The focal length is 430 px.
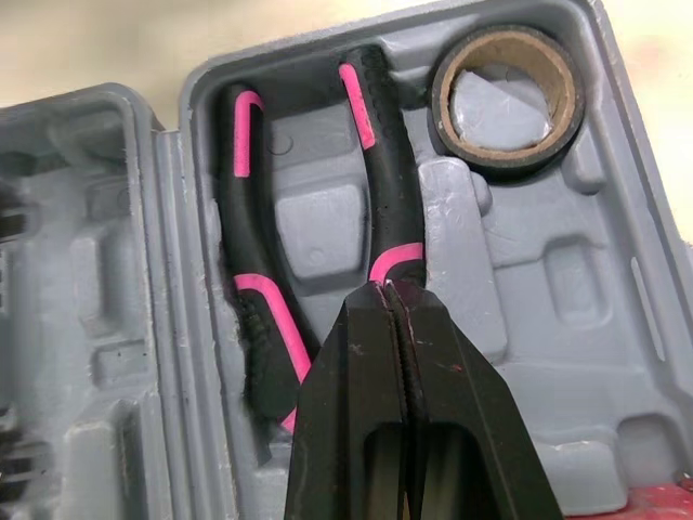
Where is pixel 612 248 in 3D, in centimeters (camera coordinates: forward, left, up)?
(10.3, -6.5, 0.3)

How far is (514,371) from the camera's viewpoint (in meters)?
0.103

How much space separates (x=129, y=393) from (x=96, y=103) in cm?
8.1

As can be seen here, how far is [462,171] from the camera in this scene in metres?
0.111

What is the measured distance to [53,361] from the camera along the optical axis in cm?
12.4

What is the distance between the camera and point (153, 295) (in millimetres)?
111

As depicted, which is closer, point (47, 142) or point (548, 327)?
point (548, 327)

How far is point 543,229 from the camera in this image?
107 millimetres

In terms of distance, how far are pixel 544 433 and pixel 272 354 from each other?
0.223ft

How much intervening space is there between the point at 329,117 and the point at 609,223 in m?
0.078

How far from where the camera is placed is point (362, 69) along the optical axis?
4.43 inches

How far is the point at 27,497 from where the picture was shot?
0.117 metres

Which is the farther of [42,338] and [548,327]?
[42,338]

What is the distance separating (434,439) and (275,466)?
2.52 inches

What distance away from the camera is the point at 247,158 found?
0.116 metres

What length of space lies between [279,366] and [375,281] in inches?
1.28

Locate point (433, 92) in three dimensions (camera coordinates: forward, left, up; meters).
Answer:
(0.114, -0.023, 0.045)

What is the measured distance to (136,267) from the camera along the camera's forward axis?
120 millimetres

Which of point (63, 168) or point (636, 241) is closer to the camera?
point (636, 241)

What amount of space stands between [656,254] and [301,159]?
0.304ft

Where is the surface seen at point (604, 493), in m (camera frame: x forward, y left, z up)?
(0.095, -0.058, -0.053)
